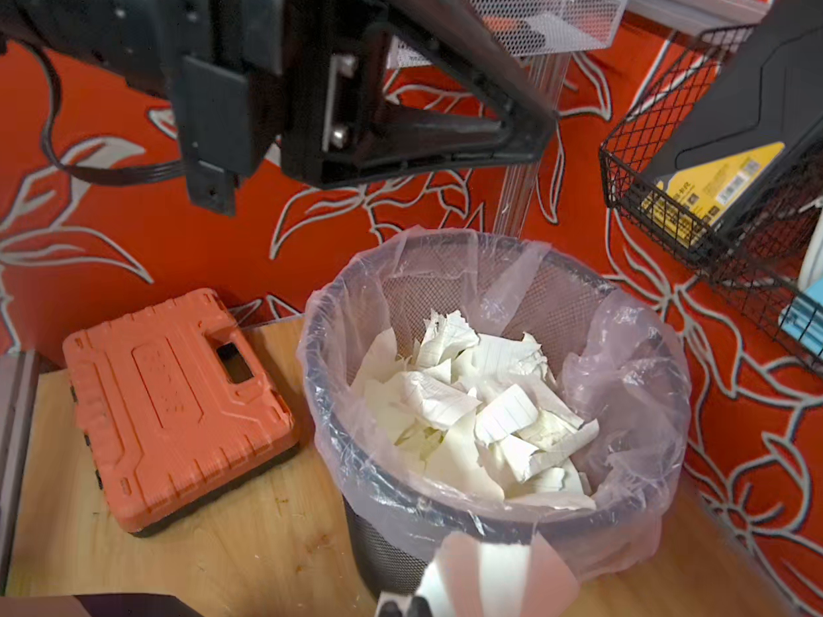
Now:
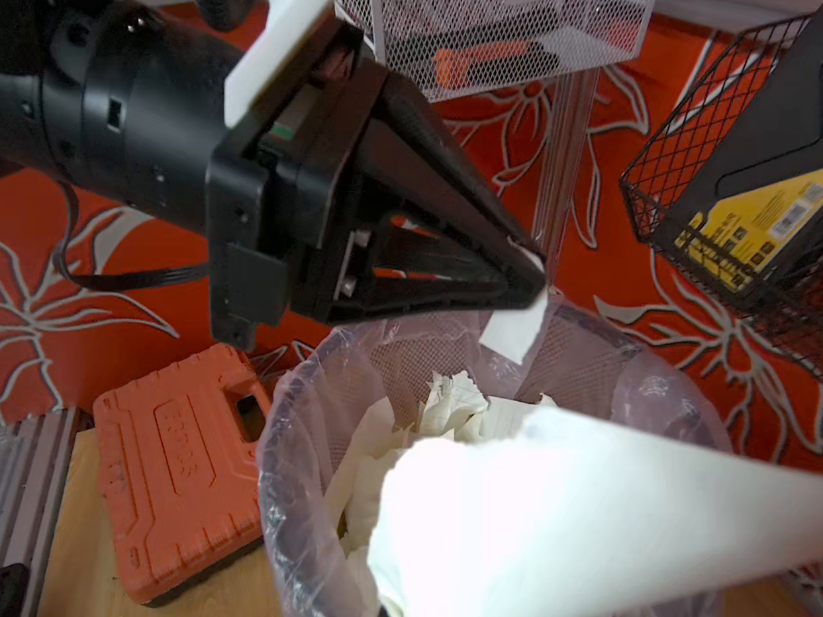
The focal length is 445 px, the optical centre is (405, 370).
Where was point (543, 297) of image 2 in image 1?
moved
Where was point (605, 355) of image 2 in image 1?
[583, 295]
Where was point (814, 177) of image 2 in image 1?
[752, 155]
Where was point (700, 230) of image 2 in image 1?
[665, 191]
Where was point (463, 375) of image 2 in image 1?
[457, 314]
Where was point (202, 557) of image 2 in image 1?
[195, 487]
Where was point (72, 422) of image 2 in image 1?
[32, 365]
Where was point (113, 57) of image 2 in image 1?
moved
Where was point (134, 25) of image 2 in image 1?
moved
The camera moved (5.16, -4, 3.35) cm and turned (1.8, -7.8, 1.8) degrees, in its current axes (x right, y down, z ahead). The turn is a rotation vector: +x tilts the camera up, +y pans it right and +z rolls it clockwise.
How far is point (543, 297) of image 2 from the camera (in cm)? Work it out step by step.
Match in image 1: it moved, so can't triangulate
Estimated depth: about 16.5 cm
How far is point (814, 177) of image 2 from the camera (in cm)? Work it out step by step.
Match in image 1: (752, 155)
Lens distortion: small, but non-square pixels can throw off triangulation
Estimated depth: about 24.7 cm
